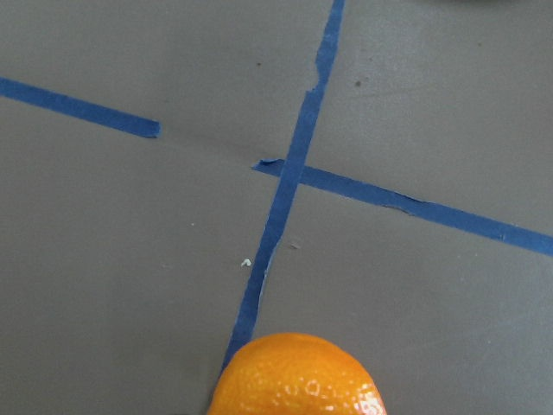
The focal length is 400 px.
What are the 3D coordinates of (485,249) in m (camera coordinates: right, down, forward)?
(0.106, 0.022, 0.205)

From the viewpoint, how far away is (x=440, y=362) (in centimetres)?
19.4

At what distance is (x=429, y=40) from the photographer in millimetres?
223

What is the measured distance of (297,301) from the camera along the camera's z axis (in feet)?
0.645

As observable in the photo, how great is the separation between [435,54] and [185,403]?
0.732 ft

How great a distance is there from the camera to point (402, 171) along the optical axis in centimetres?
21.0

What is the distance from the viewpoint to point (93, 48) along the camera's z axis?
0.215 m

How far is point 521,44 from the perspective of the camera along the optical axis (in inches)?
8.88

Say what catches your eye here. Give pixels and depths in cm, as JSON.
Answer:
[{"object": "orange", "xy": [299, 380], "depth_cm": 14.6}]

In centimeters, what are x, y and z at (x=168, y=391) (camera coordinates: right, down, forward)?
(-5.1, 8.7, 18.8)

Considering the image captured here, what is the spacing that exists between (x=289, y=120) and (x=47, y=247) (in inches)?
5.43

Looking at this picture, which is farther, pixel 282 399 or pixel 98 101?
pixel 98 101

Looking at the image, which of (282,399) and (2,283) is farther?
(2,283)

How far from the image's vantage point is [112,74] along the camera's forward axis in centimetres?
21.3

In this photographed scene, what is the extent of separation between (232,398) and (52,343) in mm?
99

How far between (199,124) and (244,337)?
0.110 m

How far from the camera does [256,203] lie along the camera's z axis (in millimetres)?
204
